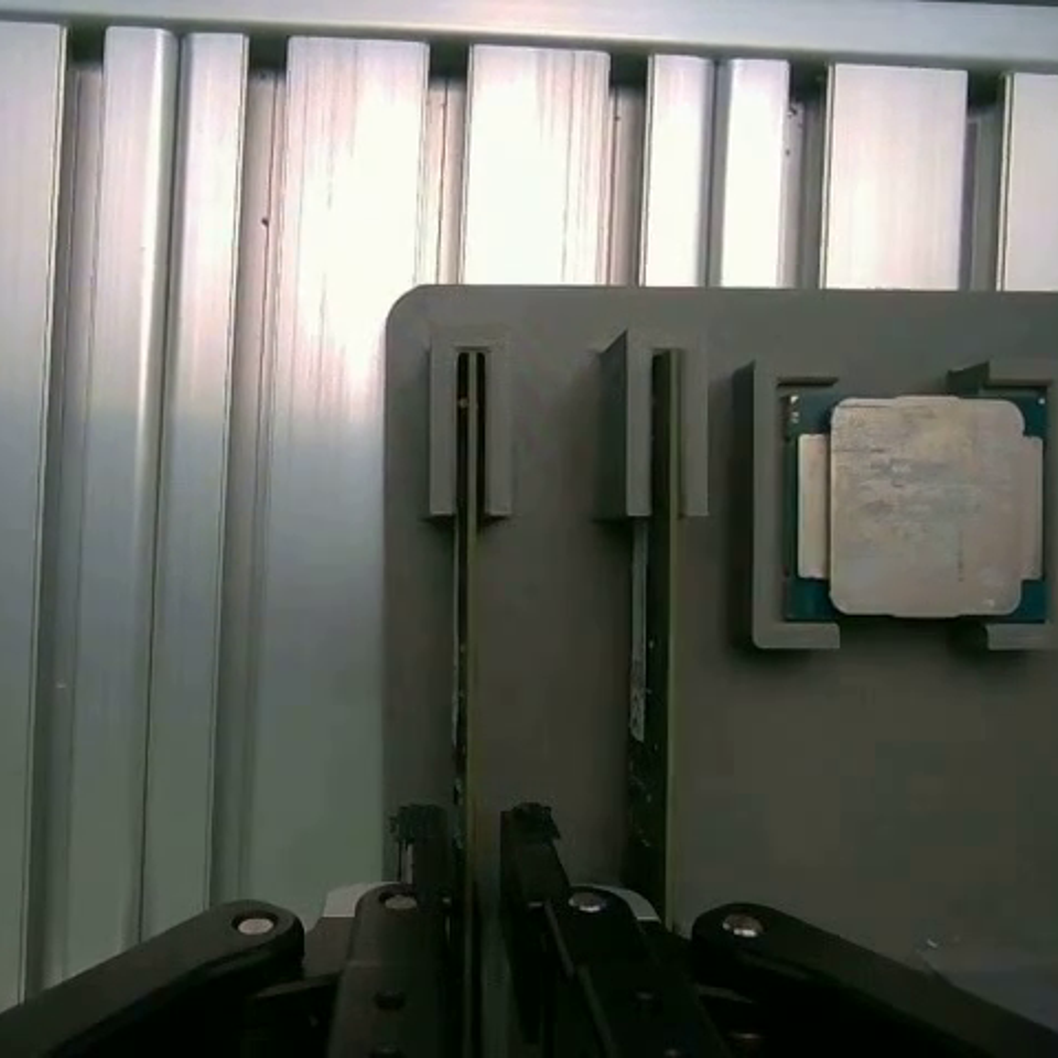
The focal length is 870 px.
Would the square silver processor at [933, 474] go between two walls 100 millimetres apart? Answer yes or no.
Yes.
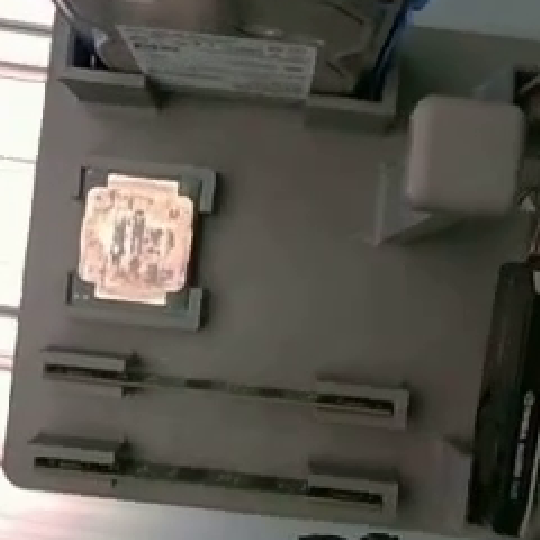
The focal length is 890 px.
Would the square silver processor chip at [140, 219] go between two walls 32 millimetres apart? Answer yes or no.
No.
